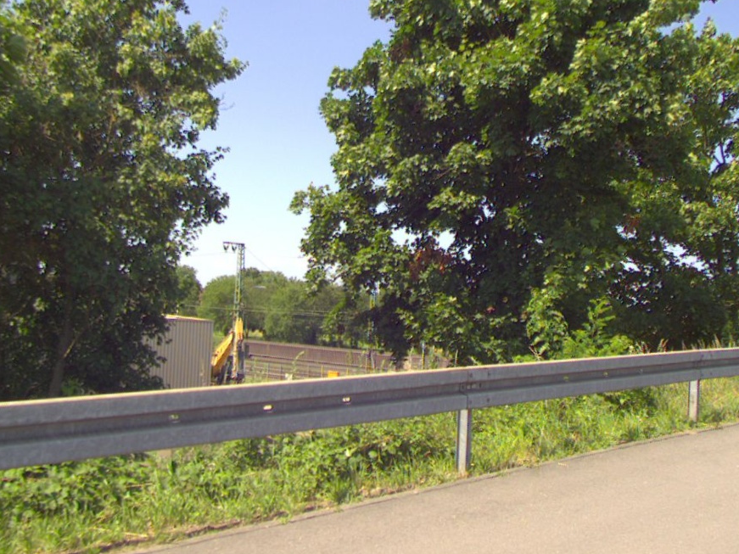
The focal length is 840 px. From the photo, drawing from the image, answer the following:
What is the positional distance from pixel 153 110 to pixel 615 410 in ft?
18.8

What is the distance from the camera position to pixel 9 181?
23.6 ft

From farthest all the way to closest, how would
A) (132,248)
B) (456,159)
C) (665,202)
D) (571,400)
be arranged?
(665,202) → (456,159) → (571,400) → (132,248)

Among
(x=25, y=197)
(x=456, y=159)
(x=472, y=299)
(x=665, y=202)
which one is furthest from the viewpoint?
(x=665, y=202)

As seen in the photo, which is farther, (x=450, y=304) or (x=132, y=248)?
(x=450, y=304)

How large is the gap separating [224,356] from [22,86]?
50452 millimetres

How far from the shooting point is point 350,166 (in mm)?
15017

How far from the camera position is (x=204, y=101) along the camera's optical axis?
8.27m

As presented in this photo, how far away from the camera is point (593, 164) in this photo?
1449 centimetres

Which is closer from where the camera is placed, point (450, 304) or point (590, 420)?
point (590, 420)

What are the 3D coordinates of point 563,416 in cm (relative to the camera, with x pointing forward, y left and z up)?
(850, -189, -133)

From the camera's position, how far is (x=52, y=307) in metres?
9.15

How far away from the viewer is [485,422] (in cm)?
790

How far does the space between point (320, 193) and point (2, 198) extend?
10.1 m

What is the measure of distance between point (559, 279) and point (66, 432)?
30283 millimetres

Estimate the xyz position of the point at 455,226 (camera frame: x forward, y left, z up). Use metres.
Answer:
(14.92, -1.47, 0.84)

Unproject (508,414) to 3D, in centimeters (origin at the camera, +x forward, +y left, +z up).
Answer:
(806, -129, -124)

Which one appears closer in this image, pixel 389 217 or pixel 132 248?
pixel 132 248

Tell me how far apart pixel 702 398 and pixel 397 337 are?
27.9 feet

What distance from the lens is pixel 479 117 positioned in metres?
15.9

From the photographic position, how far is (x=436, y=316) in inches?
626

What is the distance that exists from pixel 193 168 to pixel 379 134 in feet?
29.7

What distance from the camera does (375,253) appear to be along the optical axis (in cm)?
1654
